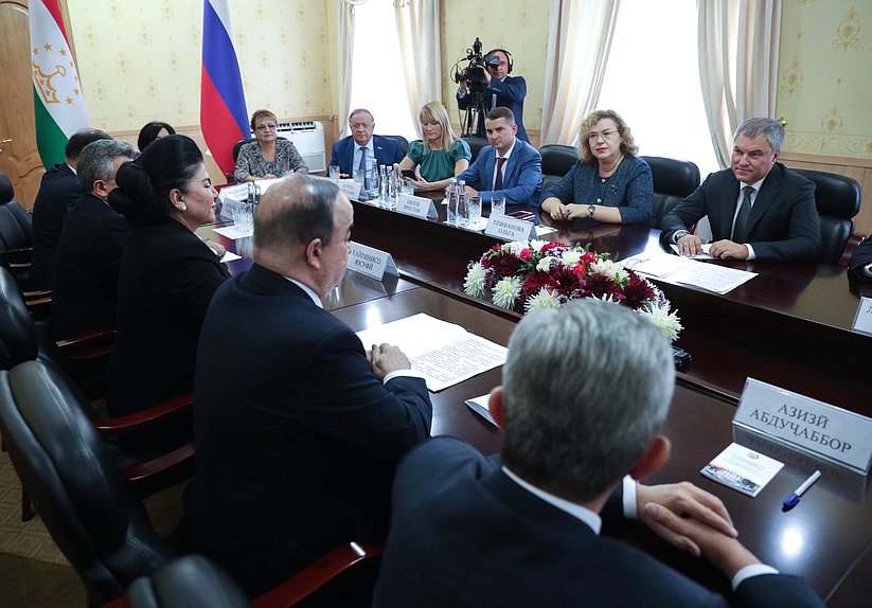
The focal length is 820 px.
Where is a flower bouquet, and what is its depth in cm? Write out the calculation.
Position in the image: (563, 281)
Opposite edges: (469, 264), (669, 302)
Span in the image = sqrt((669 - 469)**2 + (302 - 264)**2) = 204 px
True span ~ 61.7 cm
Depth = focal length * true span / span in the image = 820 * 61.7 / 204 = 248.0 cm
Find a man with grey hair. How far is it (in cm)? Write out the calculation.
Position in the image: (295, 403)
Opposite edges: (282, 580), (307, 177)
Span in the image = sqrt((307 - 282)**2 + (580 - 177)**2) = 404 px
True span ~ 94.8 cm
Depth = focal length * true span / span in the image = 820 * 94.8 / 404 = 192.4 cm
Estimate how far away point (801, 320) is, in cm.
250.9
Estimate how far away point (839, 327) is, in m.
2.449
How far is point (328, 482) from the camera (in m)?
1.930
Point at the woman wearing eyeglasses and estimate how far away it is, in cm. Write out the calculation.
Position in the image: (604, 177)
Opposite edges: (594, 218), (617, 113)
Span in the image = sqrt((617 - 594)**2 + (218 - 113)**2) = 107 px
True span ~ 51.1 cm
Depth = focal length * true span / span in the image = 820 * 51.1 / 107 = 391.6 cm
